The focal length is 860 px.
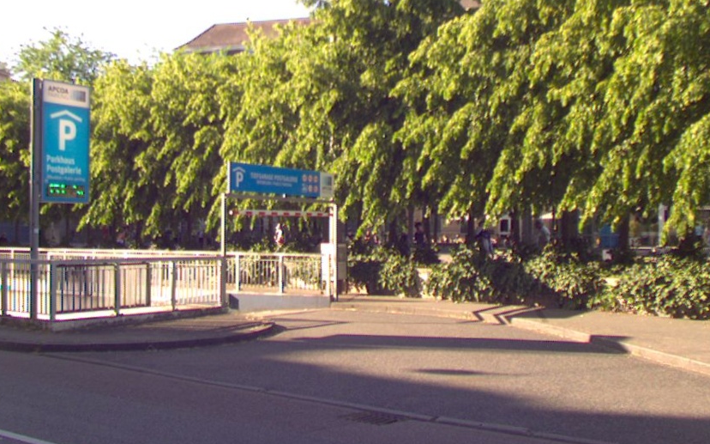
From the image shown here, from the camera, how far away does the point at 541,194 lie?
55.6 feet

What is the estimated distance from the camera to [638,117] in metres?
14.3

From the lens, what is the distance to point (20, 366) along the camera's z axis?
10356 millimetres

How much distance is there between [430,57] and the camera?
58.0 ft

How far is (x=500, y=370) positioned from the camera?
34.3ft

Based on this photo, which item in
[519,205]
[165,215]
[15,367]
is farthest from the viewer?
[165,215]

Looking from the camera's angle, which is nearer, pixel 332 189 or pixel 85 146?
pixel 85 146

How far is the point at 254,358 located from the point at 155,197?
1806cm

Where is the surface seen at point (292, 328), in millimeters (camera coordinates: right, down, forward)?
(-1091, 1780, 14723)

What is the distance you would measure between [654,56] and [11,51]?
44855 mm

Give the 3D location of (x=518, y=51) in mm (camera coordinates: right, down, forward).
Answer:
(3124, -3210, 17142)

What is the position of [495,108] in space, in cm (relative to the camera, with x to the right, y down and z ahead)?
(265, -212, 1693)

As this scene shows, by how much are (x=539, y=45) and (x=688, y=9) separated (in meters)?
2.66

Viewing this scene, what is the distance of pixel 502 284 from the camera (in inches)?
701

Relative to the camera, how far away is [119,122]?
29.5m

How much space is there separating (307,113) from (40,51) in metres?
40.8

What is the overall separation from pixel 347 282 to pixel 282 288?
1966 mm

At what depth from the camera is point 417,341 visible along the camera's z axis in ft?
42.2

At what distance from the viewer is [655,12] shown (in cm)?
1418

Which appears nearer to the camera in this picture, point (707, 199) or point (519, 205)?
point (707, 199)

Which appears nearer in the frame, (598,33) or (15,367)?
(15,367)

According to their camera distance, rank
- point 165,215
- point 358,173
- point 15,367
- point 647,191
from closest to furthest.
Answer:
1. point 15,367
2. point 647,191
3. point 358,173
4. point 165,215

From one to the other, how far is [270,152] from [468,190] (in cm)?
735
